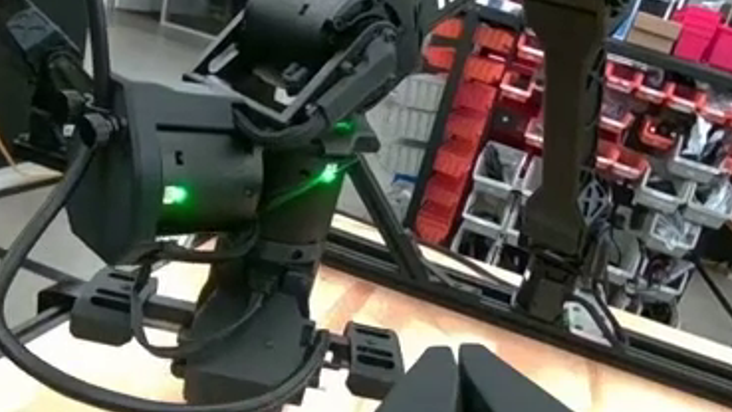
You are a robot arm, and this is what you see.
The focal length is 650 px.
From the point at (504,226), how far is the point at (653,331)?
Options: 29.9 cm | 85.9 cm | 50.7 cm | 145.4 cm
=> 145.4 cm
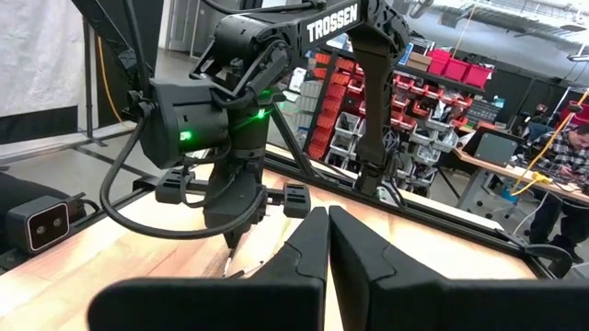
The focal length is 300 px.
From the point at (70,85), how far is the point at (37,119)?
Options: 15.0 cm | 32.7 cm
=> 32.7 cm
